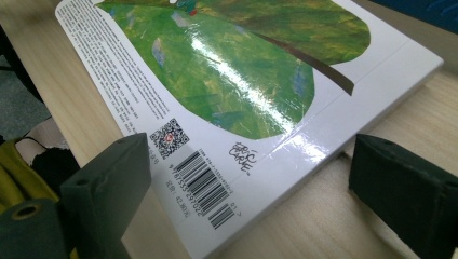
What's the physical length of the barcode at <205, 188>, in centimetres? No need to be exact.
Somewhere around 2 centimeters.
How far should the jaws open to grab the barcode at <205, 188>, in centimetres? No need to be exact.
That'd be about 1 centimeter.
